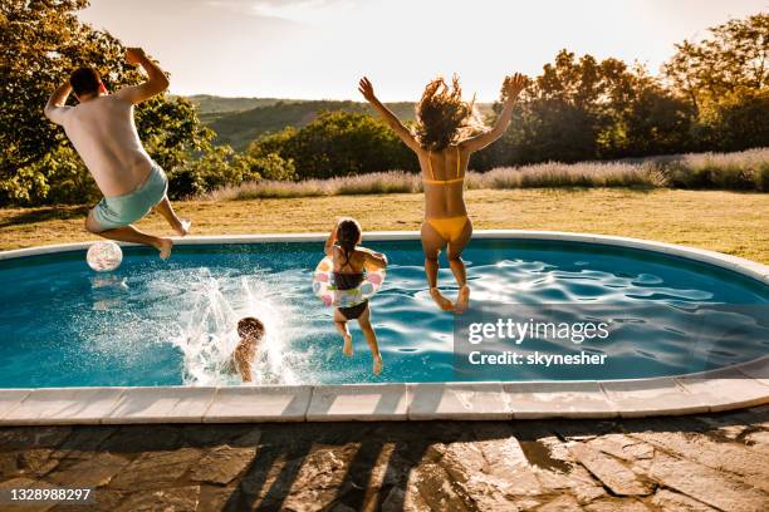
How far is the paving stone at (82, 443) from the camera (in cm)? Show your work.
Opposite edges: (58, 449), (113, 428)
Physical size ≈ 35.4 cm
Size in pixels = √((113 − 58)² + (449 − 428)²) = 59 px
Focal length ≈ 590 px
Depth = focal length × physical size ÷ size in pixels = 590 × 35.4 ÷ 59 = 354.0 cm
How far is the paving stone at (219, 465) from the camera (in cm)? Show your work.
Opposite edges: (190, 478), (256, 448)
Physical size ≈ 41.2 cm
Size in pixels = √((256 − 190)² + (478 − 448)²) = 72 px
Depth = focal length × physical size ÷ size in pixels = 590 × 41.2 ÷ 72 = 337.6 cm
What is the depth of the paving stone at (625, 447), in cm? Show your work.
Opposite edges: (596, 437), (653, 457)
Physical size ≈ 35.1 cm
Size in pixels = √((653 − 596)² + (457 − 437)²) = 60 px
Depth = focal length × physical size ÷ size in pixels = 590 × 35.1 ÷ 60 = 345.1 cm
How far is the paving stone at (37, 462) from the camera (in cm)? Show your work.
Opposite edges: (20, 461), (59, 461)
Physical size ≈ 22.3 cm
Size in pixels = 59 − 20 = 39 px
Depth = focal length × physical size ÷ size in pixels = 590 × 22.3 ÷ 39 = 337.4 cm
